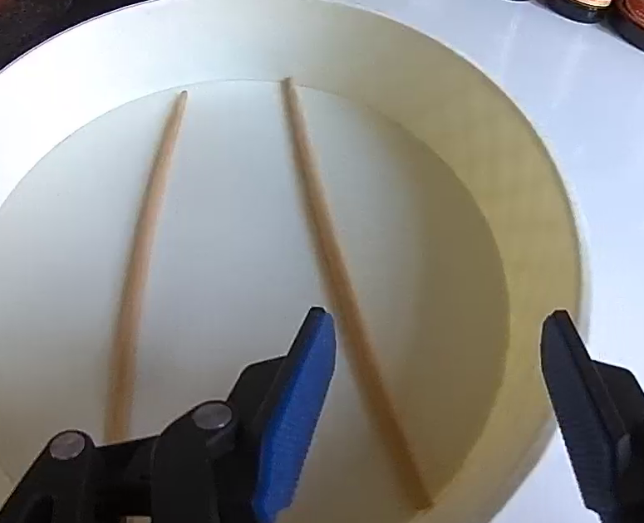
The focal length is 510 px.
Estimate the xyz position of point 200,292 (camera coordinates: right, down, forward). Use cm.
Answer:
(-5.3, 1.4, 21.7)

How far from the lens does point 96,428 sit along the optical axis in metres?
0.181

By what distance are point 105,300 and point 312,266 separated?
9.5 cm

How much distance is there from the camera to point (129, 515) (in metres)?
0.078

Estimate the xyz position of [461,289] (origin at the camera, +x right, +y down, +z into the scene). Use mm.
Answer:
(61, 13, 219)

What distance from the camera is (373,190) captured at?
0.250m

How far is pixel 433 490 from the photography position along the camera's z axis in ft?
0.554

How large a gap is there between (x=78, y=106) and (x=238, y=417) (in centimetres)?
24.6

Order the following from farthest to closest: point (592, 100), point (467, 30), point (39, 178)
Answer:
point (467, 30), point (592, 100), point (39, 178)

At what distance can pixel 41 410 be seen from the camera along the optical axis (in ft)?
0.602

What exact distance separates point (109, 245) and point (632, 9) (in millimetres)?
483

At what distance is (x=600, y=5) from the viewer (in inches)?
15.48

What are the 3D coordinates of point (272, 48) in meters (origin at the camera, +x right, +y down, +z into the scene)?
(-0.032, -0.121, 0.277)

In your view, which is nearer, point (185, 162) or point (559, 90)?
point (185, 162)

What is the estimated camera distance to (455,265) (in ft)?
0.742

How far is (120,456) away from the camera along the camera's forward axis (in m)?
0.084

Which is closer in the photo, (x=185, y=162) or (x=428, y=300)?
(x=428, y=300)

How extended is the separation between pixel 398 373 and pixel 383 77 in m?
0.160

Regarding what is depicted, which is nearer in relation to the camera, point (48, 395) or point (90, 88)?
point (48, 395)

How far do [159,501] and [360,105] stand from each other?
25.4 centimetres

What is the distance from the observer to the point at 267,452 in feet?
0.264

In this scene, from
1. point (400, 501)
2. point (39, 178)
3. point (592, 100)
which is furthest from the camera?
point (592, 100)

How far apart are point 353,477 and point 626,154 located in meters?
0.288
